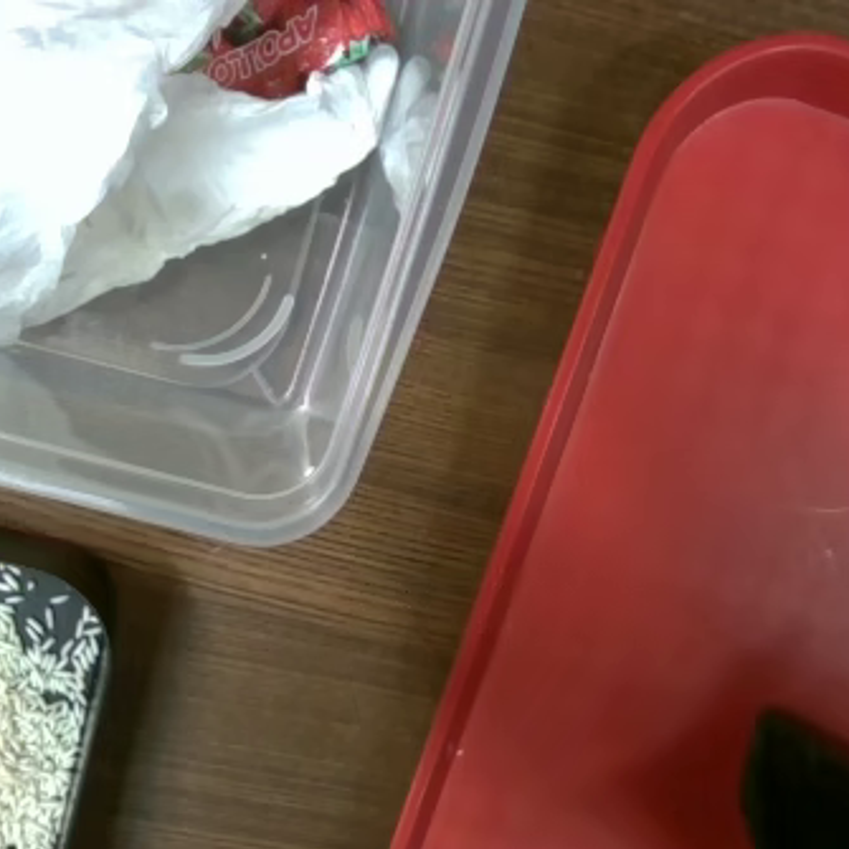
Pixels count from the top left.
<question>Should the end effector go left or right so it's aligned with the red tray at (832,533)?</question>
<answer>Right</answer>
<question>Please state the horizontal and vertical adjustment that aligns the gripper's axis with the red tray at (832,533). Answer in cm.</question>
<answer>16.1 cm to the right and 7.0 cm down</answer>
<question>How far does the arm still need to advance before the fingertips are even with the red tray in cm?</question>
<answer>~16.3 cm</answer>
